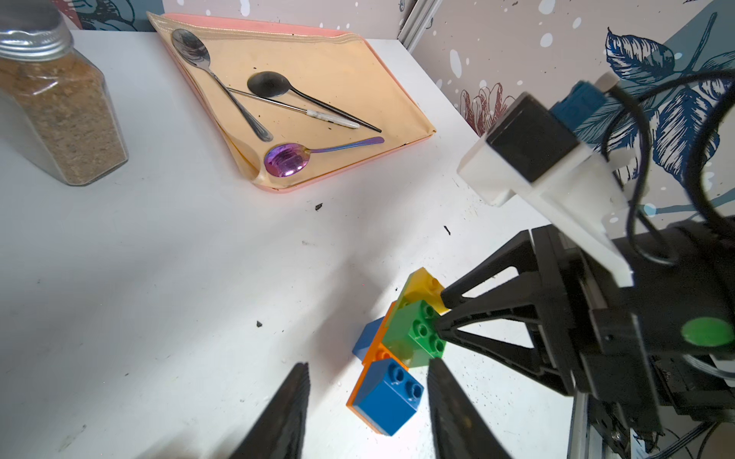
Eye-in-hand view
In gripper coordinates, how is the blue brick at (389, 396) offset from the fingertips (millimeters)? Roughly is fine. -> 14 millimetres right; 74 millimetres down; 36 millimetres forward
I need to line up with the green brick at (412, 340). How far sideways (millimeters)? Roughly is fine. -> 33 millimetres right
Specify the displacement of the fingertips to the silver spoon at (190, 46), resolved along the gripper's left-right, up-down and forward-back axes. Give it in millimeters. Roughly is fine. -> 211 millimetres left; 127 millimetres up; 304 millimetres forward
How far ahead of the fingertips, in the direction they point, is the green brick at (412, 340) (millimeters)? Roughly is fine. -> 67 millimetres
